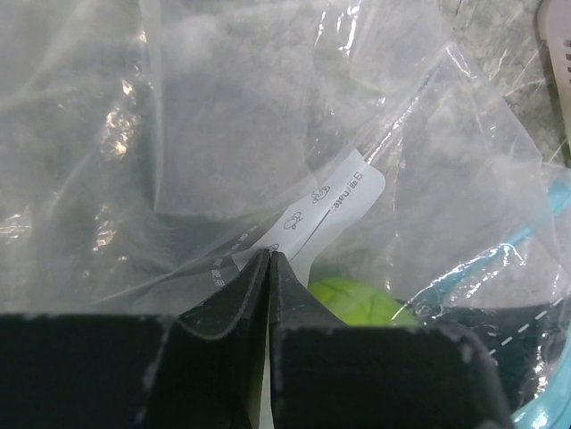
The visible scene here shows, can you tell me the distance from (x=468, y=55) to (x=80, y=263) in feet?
0.668

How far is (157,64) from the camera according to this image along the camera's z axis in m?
0.106

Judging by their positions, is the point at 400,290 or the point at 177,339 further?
the point at 400,290

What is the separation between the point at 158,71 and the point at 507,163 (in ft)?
0.783

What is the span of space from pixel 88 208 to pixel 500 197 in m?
0.266

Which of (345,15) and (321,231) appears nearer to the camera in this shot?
(345,15)

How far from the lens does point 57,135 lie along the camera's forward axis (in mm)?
99

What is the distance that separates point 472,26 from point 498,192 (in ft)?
0.411

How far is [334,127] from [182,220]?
0.075 metres

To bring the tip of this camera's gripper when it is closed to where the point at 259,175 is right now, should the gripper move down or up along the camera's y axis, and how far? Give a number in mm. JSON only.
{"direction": "up", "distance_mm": 34}

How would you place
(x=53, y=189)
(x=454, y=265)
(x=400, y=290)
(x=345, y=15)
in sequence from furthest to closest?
(x=454, y=265) > (x=400, y=290) > (x=345, y=15) > (x=53, y=189)

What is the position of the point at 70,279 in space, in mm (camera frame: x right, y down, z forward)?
(-71, 21, 115)

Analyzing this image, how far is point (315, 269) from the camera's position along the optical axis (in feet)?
0.580

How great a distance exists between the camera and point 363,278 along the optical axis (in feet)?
0.660

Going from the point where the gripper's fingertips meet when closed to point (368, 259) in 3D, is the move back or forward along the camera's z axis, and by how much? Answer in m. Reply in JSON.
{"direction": "forward", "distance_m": 0.049}

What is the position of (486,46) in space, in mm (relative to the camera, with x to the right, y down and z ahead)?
(109, -91, 186)

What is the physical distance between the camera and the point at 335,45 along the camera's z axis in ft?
0.448

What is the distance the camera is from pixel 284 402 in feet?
0.095

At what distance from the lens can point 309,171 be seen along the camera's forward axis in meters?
0.152

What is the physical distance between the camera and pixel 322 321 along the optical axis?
7.8 cm

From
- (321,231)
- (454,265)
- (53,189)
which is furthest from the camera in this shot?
(454,265)

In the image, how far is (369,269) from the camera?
202 millimetres

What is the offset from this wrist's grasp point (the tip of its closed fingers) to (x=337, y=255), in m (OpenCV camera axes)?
(0.034, 0.002, 0.033)

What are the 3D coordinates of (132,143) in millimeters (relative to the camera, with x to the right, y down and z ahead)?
(-48, -23, 110)

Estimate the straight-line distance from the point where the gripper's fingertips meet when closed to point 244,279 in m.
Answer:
0.043

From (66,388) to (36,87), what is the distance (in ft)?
0.306

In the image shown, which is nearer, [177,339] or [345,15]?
[177,339]
